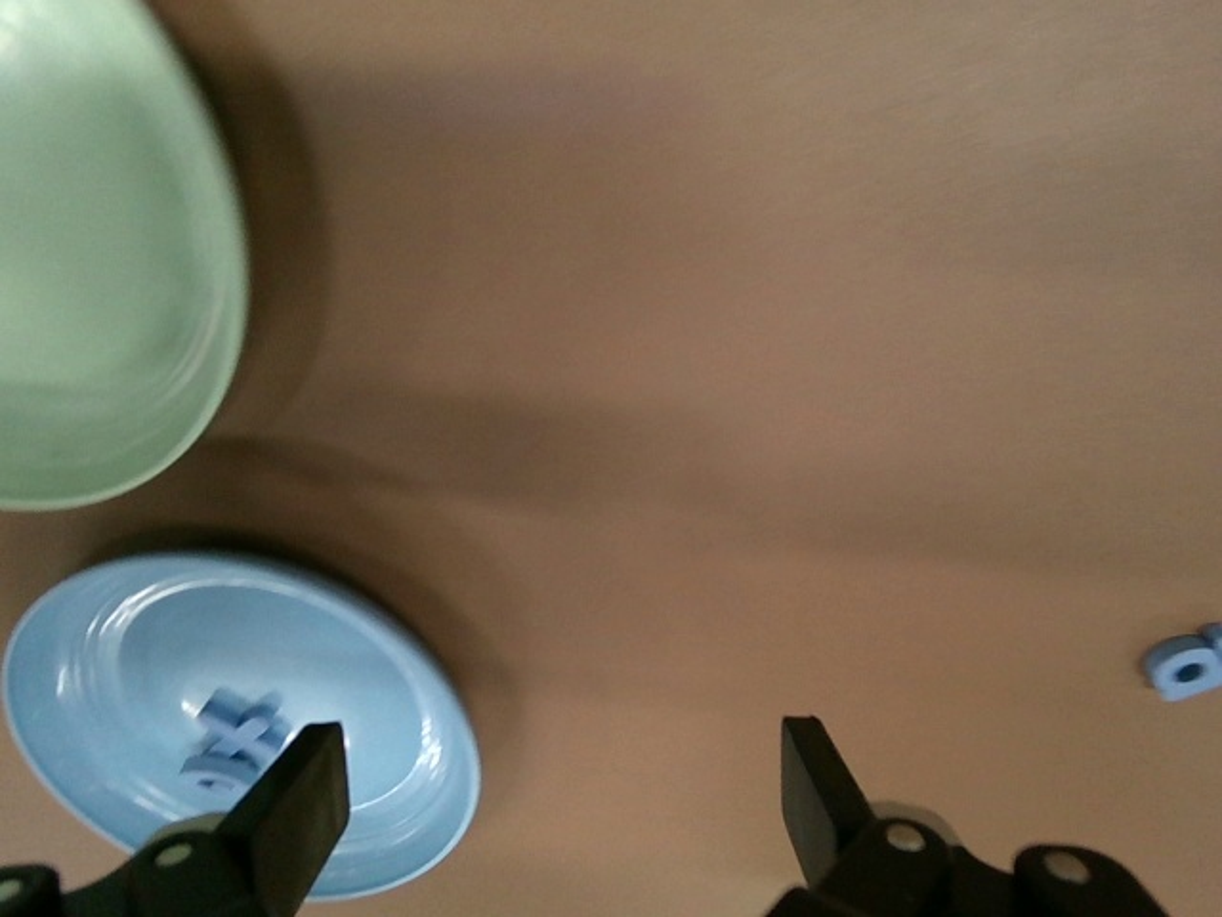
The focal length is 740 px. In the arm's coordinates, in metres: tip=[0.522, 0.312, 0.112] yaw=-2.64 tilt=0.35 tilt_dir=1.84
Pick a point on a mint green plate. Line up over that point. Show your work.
Mint green plate: pixel (121, 214)
Going straight down, the gripper lands at: (609, 481)
Error right in the image: about -0.151 m
Error up in the image: about 0.094 m
Image right, in the arm's axes = (cos(yaw), sin(yaw)) = (cos(-2.64), sin(-2.64)) = (-0.877, -0.481)
Image up, in the arm's axes = (-sin(yaw), cos(yaw)) = (0.481, -0.877)
Move = error right * image right + error up * image up = -0.151 * (-0.877, -0.481) + 0.094 * (0.481, -0.877) = (0.178, -0.010) m
New position = tip + move = (0.522, 0.312) + (0.178, -0.010) = (0.700, 0.302) m
Distance to move = sqrt(0.178^2 + (-0.010)^2) = 0.178 m
Lined up to begin with (within 0.02 m)? 0.178 >= 0.02, so no
